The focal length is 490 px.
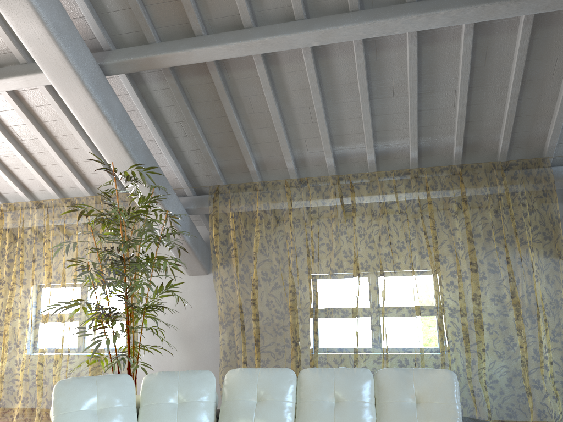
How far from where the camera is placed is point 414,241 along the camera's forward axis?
420 inches

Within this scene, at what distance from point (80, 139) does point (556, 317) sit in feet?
29.8

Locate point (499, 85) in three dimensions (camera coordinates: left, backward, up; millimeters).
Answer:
(-1909, -4270, 1100)

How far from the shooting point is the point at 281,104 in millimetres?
4645

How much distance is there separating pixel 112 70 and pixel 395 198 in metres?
7.68

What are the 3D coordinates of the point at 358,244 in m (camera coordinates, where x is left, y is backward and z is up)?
(-1.73, -11.02, -0.75)

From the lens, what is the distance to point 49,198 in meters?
6.16

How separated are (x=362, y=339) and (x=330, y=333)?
105 cm

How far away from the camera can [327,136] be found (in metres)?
4.83

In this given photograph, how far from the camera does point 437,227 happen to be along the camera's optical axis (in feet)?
34.8

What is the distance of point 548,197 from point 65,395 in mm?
9975

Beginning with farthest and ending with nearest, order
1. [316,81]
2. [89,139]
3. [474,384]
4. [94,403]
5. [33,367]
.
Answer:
[33,367] → [474,384] → [89,139] → [316,81] → [94,403]

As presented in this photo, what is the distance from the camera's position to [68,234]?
13881 millimetres

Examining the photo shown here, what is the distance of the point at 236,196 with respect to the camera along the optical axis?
39.9ft

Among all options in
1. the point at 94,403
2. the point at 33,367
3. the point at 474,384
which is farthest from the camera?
the point at 33,367

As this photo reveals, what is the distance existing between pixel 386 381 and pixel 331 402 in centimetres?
36

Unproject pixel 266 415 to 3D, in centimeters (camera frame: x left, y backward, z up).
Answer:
(9, -293, -123)

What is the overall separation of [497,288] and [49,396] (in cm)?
1128

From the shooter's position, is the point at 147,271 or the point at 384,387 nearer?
the point at 384,387

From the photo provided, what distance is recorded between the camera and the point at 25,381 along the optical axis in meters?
13.0

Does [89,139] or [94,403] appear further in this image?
[89,139]

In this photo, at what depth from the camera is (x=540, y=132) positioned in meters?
4.65

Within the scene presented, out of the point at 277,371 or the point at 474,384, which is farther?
the point at 474,384
